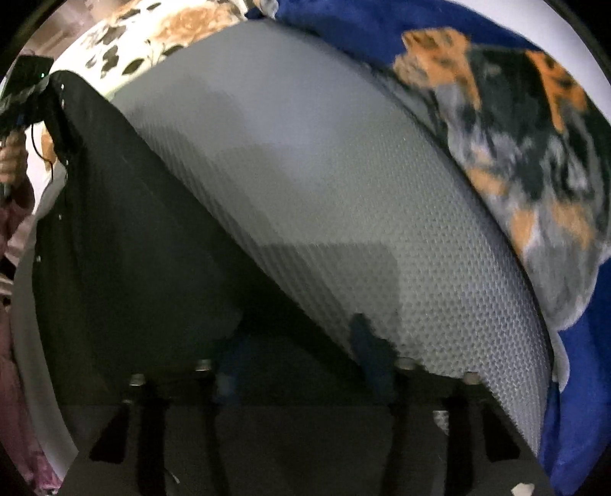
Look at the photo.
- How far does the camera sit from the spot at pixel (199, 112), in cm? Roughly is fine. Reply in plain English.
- Roughly 19 cm.
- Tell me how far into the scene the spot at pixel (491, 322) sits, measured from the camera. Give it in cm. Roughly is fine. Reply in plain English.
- 12 cm or so.
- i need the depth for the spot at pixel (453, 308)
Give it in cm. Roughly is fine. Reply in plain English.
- Its depth is about 12 cm.
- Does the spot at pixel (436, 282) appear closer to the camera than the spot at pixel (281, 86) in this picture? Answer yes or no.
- Yes
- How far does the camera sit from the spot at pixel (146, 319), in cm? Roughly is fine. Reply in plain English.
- Close to 14 cm.
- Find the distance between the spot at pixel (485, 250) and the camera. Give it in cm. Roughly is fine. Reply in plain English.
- 13 cm or so.
